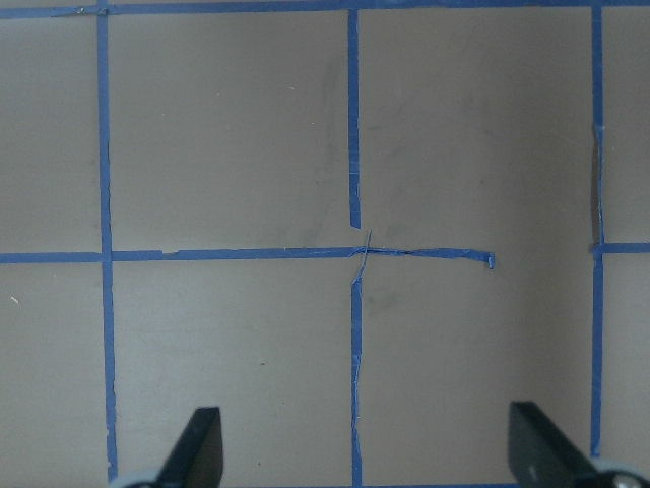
Next, the distance between pixel (596, 430) and pixel (442, 279).
[1] 4in
[2] 2in
[3] 9in
[4] 17in
=> 3
Next, the distance between pixel (441, 464) and pixel (4, 137).
[1] 8in
[2] 13in
[3] 34in
[4] 21in
=> 4
Next, the distance between pixel (500, 174) and pixel (63, 378).
[1] 19in
[2] 36in
=> 1
what is distance of pixel (500, 174) to the camera
[1] 173in
[2] 18in
[3] 38in
[4] 82in
=> 2
